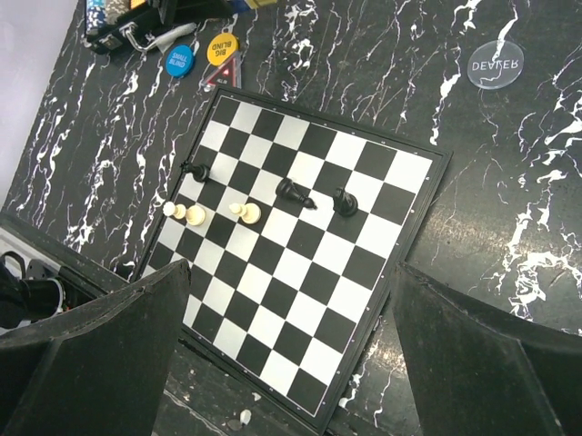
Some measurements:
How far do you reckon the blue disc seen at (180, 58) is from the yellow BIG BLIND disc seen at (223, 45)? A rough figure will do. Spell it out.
Seventy-eight millimetres

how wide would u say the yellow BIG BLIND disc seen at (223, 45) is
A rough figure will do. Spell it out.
Forty-nine millimetres

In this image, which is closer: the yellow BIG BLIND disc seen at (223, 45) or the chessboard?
The chessboard

